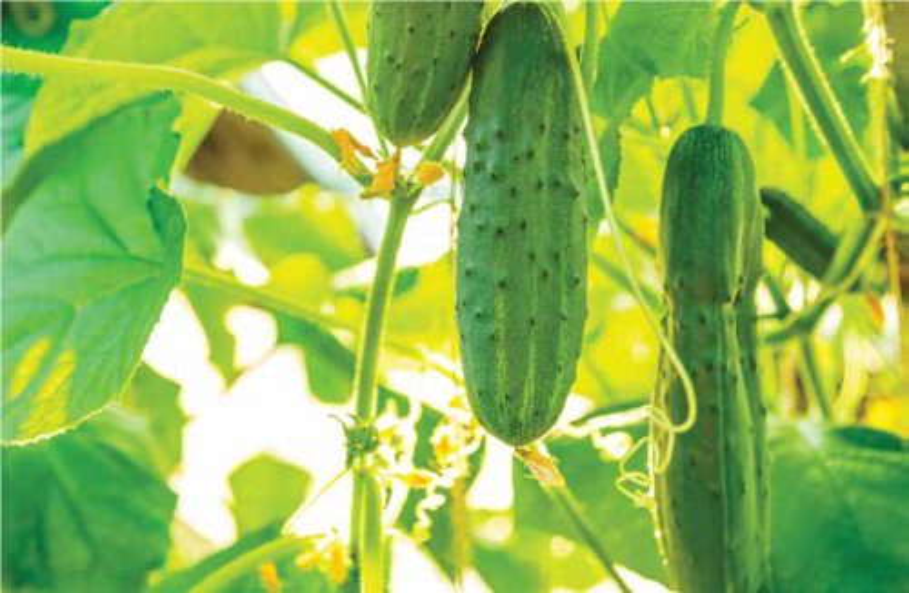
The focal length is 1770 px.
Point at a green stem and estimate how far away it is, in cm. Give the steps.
Pixel: (379, 308)
Edge pixels: (360, 419), (399, 195)
Apparent size = sqrt((399 - 360)**2 + (419 - 195)**2) = 227 px
Physical size ~ 6.7 cm
Depth = focal length * physical size / apparent size = 1770 * 6.7 / 227 = 52.2 cm
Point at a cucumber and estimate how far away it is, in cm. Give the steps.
Pixel: (799, 233)
Edge pixels: (762, 188), (828, 268)
Apparent size = sqrt((828 - 762)**2 + (268 - 188)**2) = 104 px
Physical size ~ 3.3 cm
Depth = focal length * physical size / apparent size = 1770 * 3.3 / 104 = 56.2 cm
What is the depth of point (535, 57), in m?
0.48
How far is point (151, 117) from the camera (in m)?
0.60
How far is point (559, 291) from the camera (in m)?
0.47
